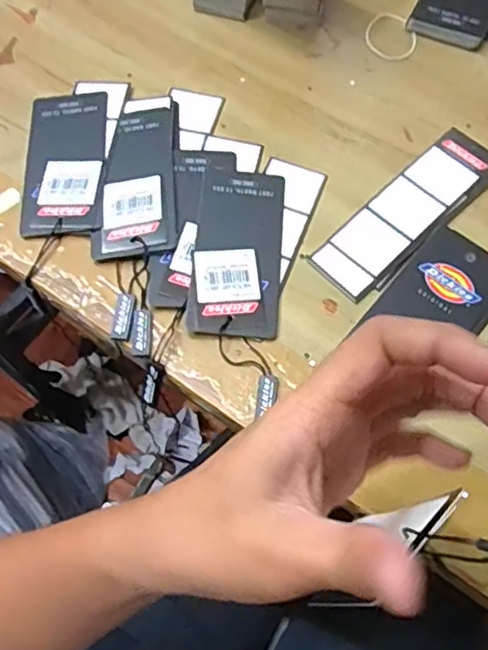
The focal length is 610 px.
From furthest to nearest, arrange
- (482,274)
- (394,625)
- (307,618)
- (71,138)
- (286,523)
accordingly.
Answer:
(307,618)
(394,625)
(71,138)
(482,274)
(286,523)

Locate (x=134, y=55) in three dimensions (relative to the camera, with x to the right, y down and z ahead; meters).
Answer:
(-0.075, -0.184, 0.426)

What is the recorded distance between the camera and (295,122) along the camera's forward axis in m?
0.397

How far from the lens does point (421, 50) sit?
1.391 feet

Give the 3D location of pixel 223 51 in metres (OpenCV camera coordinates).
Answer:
(-0.014, -0.188, 0.425)

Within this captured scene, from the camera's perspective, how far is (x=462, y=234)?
0.354 metres

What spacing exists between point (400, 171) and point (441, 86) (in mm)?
82

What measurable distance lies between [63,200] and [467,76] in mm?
276

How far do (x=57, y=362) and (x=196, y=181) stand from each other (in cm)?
97.2

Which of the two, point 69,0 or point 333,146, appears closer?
point 333,146

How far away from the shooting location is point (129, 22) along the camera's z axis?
0.442 meters

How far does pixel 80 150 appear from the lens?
0.380m

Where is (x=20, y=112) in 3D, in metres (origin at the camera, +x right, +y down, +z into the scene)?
(-0.145, -0.138, 0.401)

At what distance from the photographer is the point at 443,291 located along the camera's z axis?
336 mm

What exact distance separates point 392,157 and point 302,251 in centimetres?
9.2

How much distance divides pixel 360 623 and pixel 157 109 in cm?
39.6

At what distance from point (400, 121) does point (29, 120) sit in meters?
0.239

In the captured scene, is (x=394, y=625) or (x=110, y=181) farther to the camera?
(x=394, y=625)

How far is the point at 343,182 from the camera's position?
1.226 ft

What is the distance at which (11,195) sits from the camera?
1.220 feet

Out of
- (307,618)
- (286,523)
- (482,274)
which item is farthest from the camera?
(307,618)

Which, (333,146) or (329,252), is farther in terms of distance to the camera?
(333,146)

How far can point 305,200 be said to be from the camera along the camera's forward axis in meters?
0.368
